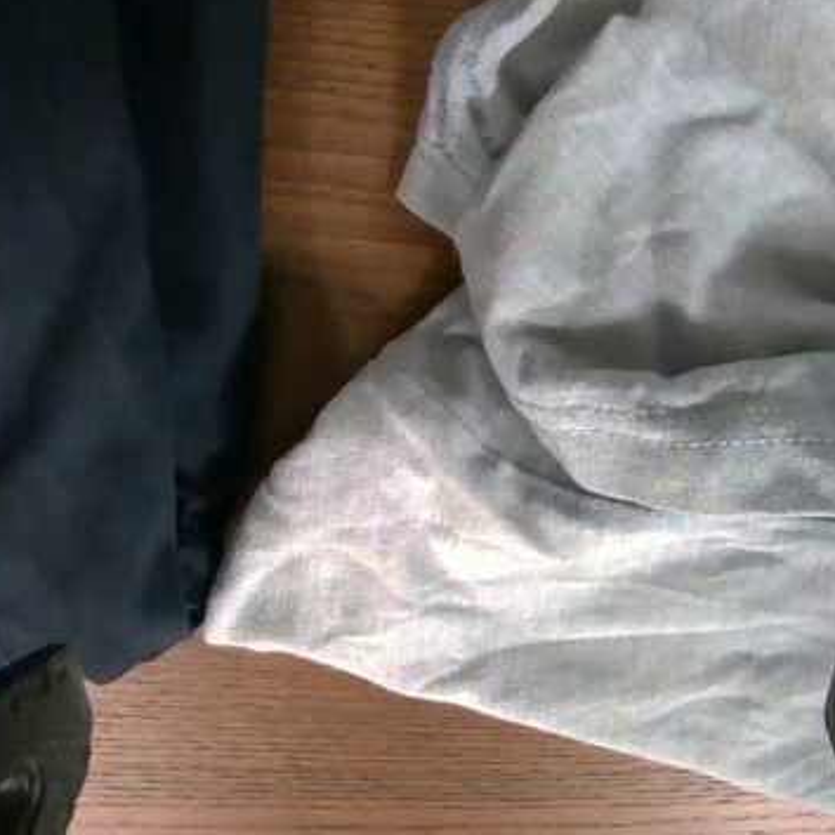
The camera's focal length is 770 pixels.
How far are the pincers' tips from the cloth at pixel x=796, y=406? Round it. 9 cm.
